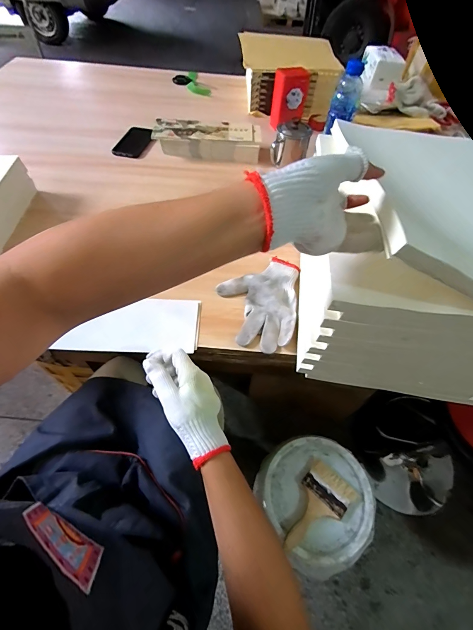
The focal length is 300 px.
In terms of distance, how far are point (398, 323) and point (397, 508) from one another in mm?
1069

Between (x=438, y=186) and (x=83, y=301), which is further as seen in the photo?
(x=438, y=186)

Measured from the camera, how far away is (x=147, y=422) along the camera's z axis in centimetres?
56.3

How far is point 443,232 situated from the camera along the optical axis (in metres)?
0.553

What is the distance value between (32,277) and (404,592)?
134.5 centimetres

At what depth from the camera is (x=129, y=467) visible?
508 mm

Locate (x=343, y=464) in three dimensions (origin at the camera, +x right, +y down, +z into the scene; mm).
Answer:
(255, 355, 706)

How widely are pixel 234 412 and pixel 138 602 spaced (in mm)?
1008

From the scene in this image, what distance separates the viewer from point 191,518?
462 mm

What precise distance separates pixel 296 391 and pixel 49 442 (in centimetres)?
79.2

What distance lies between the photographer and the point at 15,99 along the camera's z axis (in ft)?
2.989

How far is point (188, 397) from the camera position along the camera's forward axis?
36.7cm

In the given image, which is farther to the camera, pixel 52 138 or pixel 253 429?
pixel 253 429

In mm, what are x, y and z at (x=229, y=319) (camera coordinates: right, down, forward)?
(-12, 8, 529)

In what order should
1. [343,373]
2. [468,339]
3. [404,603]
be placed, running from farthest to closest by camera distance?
[404,603] → [343,373] → [468,339]

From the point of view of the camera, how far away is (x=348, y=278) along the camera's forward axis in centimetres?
33.5

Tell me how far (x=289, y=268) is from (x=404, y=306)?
0.281 metres

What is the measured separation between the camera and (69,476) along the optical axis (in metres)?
0.449

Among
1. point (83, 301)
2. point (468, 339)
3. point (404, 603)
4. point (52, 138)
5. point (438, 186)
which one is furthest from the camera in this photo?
point (404, 603)

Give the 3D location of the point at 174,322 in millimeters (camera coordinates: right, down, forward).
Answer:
(-105, 13, 509)

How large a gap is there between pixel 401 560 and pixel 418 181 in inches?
47.17

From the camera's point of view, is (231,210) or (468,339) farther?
(468,339)

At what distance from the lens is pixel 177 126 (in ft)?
2.574
